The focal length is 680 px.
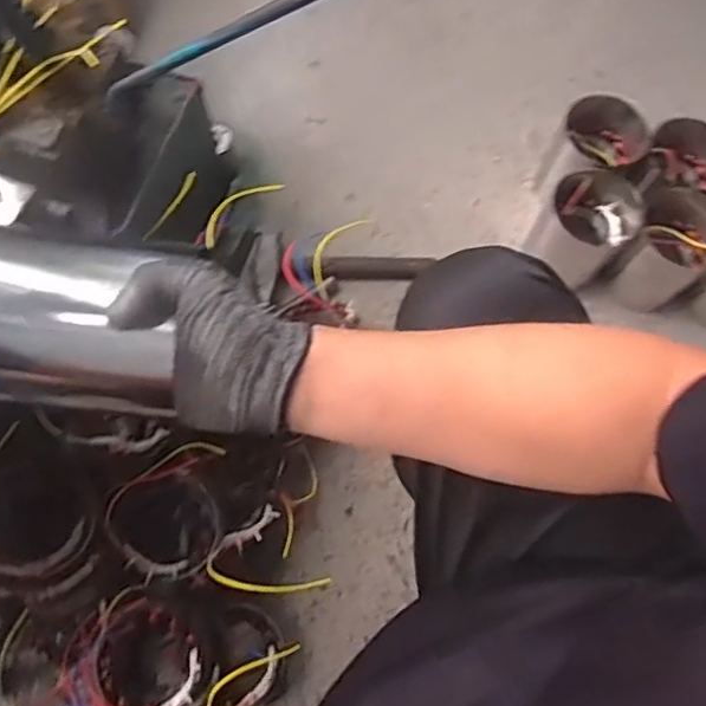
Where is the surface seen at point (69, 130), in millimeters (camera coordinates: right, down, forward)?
(-299, -235, 697)

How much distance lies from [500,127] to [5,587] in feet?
3.136

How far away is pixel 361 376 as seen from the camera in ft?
1.327

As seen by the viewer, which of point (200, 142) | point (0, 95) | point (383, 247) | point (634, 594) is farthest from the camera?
point (383, 247)

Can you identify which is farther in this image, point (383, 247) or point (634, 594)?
point (383, 247)

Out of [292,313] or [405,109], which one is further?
[405,109]

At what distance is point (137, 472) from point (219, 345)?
0.456 meters

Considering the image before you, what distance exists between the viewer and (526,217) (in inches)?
41.84

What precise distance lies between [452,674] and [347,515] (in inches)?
21.58

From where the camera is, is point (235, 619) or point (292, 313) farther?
point (292, 313)

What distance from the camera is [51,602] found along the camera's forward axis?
72.9 centimetres

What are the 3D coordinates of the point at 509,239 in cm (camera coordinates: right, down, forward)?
(24.5, -18.0, 105.9)

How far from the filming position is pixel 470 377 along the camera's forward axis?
1.316 ft

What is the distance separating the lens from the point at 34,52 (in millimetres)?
641

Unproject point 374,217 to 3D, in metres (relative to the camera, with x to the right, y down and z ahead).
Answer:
(0.034, -0.218, 1.069)

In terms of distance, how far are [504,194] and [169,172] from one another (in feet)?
1.731

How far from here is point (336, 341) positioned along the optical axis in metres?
0.403

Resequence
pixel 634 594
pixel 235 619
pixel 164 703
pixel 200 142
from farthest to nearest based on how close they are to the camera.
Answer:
pixel 200 142, pixel 235 619, pixel 164 703, pixel 634 594

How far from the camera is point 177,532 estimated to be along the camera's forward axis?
831 millimetres

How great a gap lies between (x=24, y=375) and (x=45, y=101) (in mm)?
388

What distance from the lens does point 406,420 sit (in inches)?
16.13

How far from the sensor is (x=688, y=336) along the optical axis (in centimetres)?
105.7

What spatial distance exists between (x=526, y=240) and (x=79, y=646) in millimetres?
772
